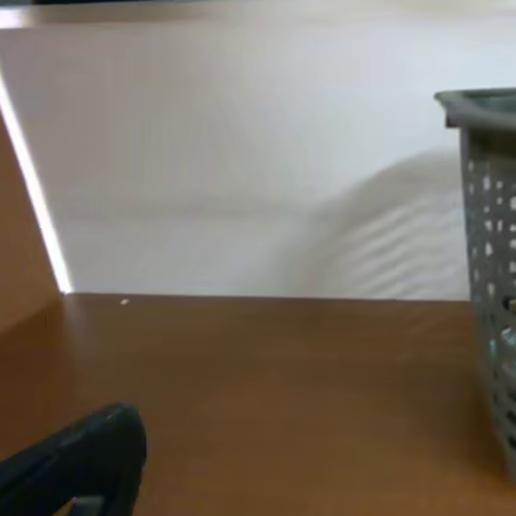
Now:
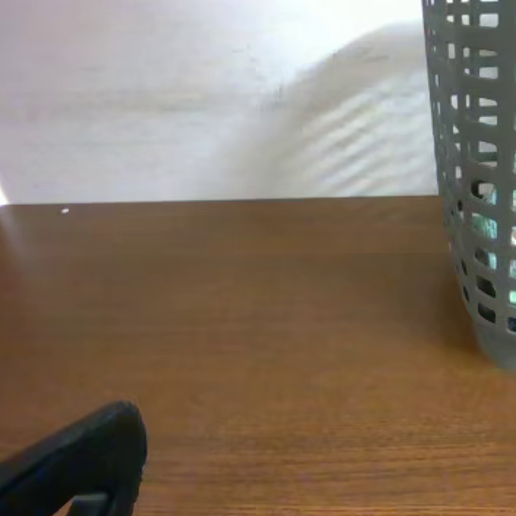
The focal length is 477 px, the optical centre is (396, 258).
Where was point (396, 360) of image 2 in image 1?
[427, 481]
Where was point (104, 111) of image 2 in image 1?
[170, 215]
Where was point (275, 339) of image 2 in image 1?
[312, 451]
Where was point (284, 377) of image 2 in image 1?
[319, 493]
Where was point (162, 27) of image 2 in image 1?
[229, 146]
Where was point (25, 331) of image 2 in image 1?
hidden
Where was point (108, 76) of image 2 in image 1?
[178, 186]
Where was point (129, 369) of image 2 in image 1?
[174, 473]
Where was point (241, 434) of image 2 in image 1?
out of view
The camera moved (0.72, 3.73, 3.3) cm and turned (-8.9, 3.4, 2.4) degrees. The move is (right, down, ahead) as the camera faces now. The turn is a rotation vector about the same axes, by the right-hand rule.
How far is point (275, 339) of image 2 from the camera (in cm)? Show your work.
In image 1: (312, 451)
Lens distortion: small
Without the rotation = (312, 451) rotated by (8.9, -3.4, -2.4) degrees = (294, 375)
Parallax in y = 375 - 339 = 36 px
Pixels from centre = 375 - 258 = 117 px
Depth = (focal length * move down - pixels from centre * move ahead) / parallax = (477 * 3.73 - 117 * 3.3) / 36 = (1779.21 - 386.1) / 36 = 1393.11 / 36 = 38.7 cm
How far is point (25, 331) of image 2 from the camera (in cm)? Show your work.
In image 1: hidden, so can't triangulate
Depth: about 39.7 cm
